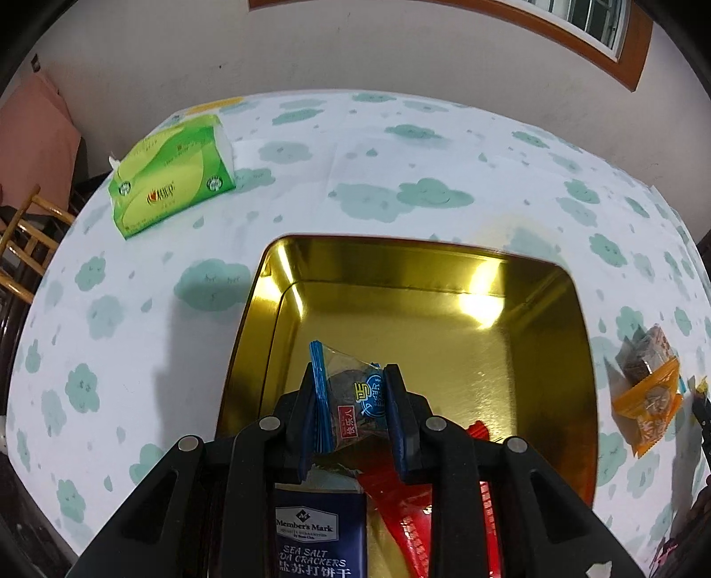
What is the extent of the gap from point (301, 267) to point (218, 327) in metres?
0.071

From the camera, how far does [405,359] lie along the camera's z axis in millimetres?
154

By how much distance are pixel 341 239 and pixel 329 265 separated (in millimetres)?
21

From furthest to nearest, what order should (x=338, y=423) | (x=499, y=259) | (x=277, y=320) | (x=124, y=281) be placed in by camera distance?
(x=124, y=281)
(x=277, y=320)
(x=499, y=259)
(x=338, y=423)

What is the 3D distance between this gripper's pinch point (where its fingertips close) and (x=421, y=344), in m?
0.050

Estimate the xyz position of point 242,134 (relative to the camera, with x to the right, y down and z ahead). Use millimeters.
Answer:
(-143, -215, 284)

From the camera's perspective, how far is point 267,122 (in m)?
0.297

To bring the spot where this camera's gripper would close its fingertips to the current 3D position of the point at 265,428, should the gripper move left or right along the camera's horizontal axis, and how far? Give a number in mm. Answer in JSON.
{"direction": "left", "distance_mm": 26}

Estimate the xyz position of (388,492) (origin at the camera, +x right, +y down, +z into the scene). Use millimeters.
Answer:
(14, 76, 89)

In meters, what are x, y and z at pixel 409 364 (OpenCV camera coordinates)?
(0.032, 0.036, 0.153)

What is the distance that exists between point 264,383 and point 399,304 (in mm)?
92

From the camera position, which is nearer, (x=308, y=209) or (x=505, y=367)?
(x=505, y=367)

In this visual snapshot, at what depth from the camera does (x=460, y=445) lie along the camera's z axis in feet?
0.205

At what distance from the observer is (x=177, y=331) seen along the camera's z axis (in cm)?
16.3

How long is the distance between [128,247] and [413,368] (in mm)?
283

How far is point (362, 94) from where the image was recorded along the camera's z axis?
340 millimetres

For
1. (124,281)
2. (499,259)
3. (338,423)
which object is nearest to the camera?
(338,423)

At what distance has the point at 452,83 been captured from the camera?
71.5 cm

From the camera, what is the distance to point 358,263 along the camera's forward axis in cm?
14.8

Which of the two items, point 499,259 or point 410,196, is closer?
point 499,259

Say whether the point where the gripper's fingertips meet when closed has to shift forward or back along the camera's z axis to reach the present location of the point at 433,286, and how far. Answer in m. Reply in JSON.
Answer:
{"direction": "forward", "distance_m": 0.032}

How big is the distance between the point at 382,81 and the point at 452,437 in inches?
43.60

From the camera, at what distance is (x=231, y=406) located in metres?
0.101

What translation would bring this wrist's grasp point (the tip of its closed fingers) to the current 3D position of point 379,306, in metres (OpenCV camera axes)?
(0.016, -0.032, 0.037)

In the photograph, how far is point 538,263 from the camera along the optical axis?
0.127 metres

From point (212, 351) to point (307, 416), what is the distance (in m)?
0.110
